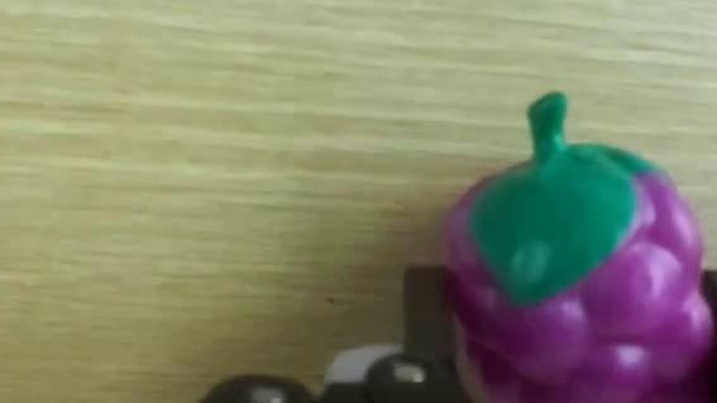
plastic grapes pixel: column 598, row 356
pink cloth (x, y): not found
